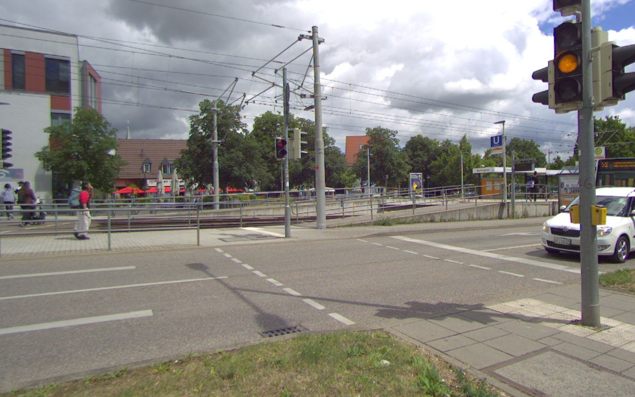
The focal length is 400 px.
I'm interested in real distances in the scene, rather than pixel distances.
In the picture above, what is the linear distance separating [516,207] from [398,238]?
11966 mm

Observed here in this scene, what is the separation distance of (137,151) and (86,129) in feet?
106

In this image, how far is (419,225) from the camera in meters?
13.7

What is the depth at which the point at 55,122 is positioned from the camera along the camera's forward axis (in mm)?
28613

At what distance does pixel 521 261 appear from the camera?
8.07 meters

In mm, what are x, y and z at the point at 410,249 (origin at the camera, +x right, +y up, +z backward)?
(2235, -1171, -9646)

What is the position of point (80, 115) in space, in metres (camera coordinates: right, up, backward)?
(-16.69, 5.61, -28.97)

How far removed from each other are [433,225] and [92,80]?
36.5 m

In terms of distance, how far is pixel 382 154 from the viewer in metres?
40.5

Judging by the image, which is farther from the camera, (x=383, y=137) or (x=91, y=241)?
(x=383, y=137)

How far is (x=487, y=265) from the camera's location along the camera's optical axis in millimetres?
7700

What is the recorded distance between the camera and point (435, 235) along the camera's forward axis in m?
12.2

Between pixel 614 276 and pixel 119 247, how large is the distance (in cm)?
950

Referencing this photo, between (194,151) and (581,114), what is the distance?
30891mm

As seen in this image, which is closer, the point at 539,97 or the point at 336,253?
the point at 539,97

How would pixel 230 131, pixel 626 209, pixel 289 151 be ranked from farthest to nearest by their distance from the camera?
1. pixel 230 131
2. pixel 289 151
3. pixel 626 209

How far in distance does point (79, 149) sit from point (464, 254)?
27.5 metres

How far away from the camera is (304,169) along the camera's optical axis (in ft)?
118

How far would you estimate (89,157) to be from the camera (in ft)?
97.1

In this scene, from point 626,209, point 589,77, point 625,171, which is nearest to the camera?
point 589,77

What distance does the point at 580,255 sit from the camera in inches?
169

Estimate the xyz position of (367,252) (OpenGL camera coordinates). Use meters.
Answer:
(1.15, -1.19, -9.18)
